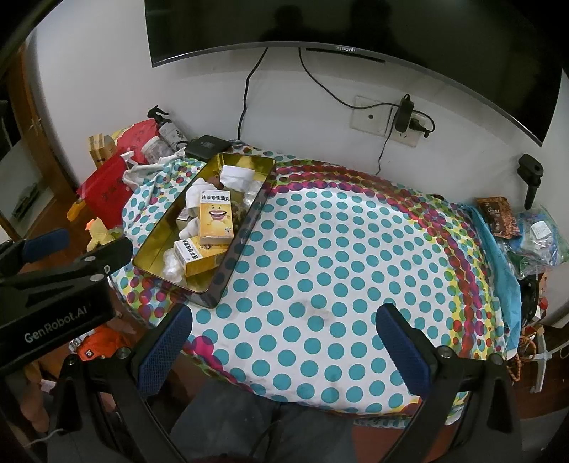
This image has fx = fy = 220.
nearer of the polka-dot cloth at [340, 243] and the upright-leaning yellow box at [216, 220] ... upright-leaning yellow box
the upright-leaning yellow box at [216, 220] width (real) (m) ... 0.050
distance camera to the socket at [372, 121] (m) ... 0.422
